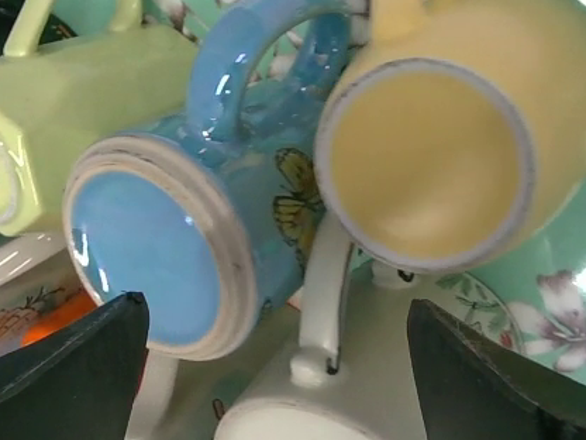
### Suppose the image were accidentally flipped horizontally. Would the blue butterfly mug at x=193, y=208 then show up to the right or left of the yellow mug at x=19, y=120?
left

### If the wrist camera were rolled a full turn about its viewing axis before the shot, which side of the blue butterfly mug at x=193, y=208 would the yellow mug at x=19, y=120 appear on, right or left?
left

